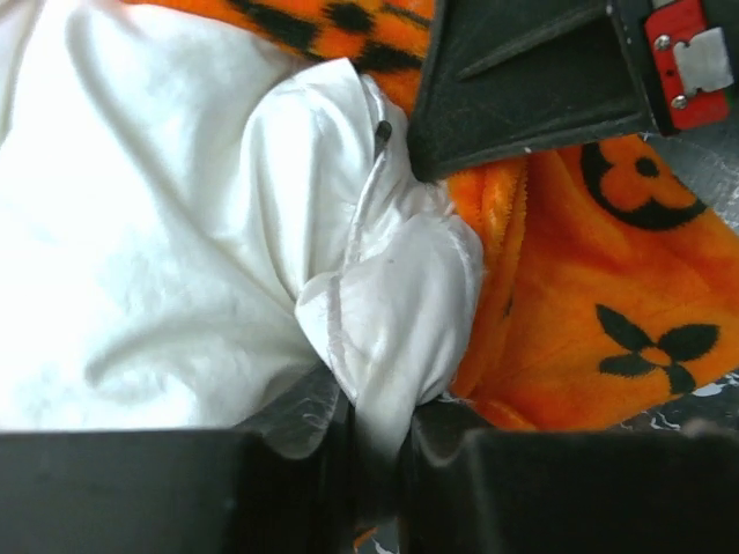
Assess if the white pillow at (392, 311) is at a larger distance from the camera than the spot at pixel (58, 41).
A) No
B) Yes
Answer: A)
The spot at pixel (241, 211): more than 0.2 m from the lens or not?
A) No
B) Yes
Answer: A)
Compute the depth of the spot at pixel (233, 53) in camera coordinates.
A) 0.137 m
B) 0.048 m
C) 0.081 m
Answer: A)
